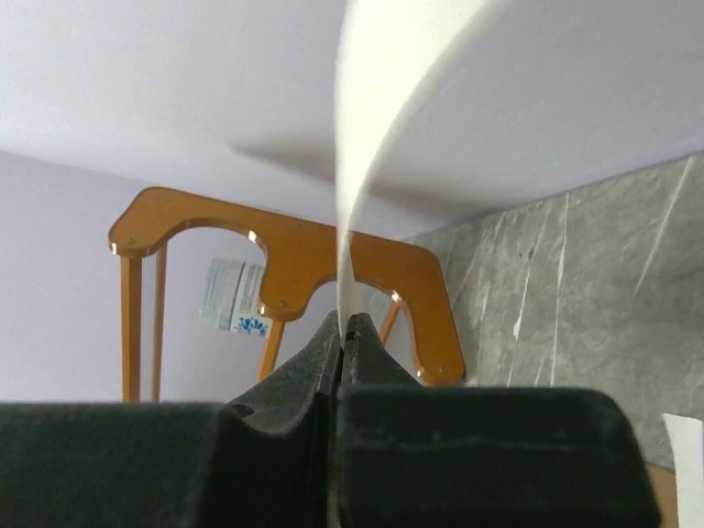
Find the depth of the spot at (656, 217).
Approximately 8.6 inches

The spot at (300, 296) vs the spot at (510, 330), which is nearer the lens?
The spot at (510, 330)

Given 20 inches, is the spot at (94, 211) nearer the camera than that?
No

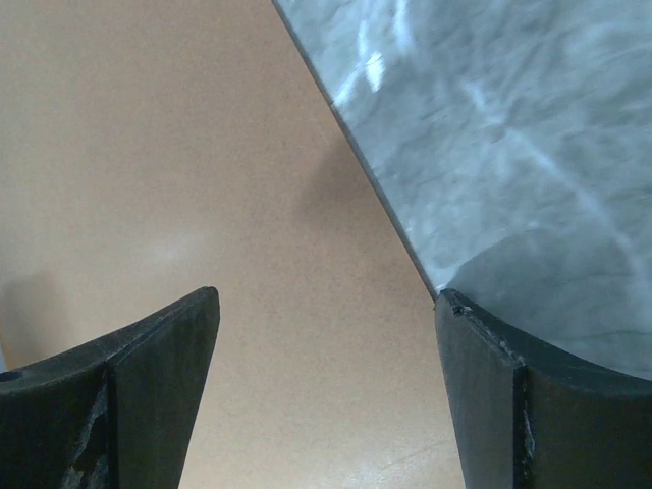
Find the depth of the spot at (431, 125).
Approximately 5.5 inches

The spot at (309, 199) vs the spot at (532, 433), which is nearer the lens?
The spot at (532, 433)

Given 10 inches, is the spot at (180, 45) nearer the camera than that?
Yes

